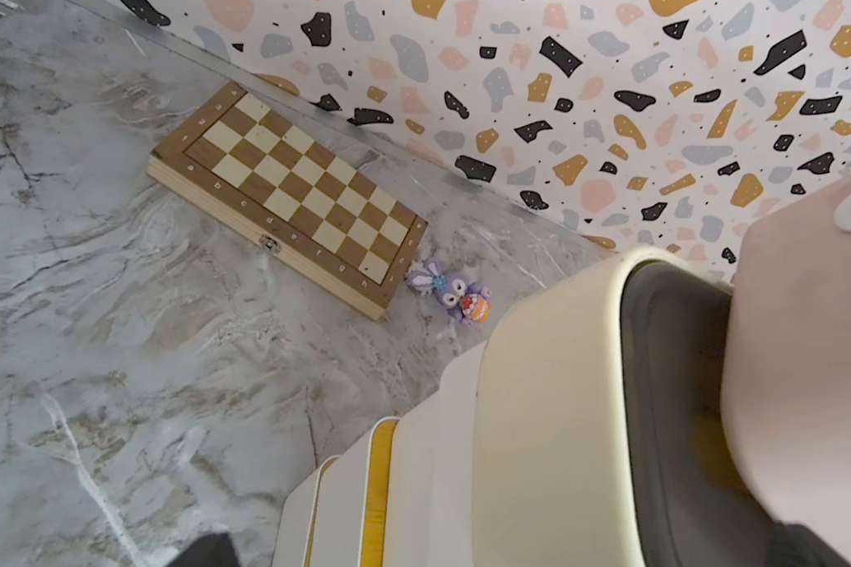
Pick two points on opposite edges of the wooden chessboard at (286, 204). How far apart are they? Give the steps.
Actual size ≈ 11.8 cm
Edge pixels: (260, 244), (324, 147)
Size in the image = sqrt((324 - 260)^2 + (244 - 147)^2) = 116 px
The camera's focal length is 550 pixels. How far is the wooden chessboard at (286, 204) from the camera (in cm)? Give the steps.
Distance from the camera = focal length * actual size / size in the image = 550 * 11.8 / 116 = 55.9 cm
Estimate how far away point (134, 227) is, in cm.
46.5
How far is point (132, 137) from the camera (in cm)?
49.9
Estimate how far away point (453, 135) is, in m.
0.705
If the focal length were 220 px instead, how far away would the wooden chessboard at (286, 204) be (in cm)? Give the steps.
Distance from the camera = focal length * actual size / size in the image = 220 * 11.8 / 116 = 22.4 cm
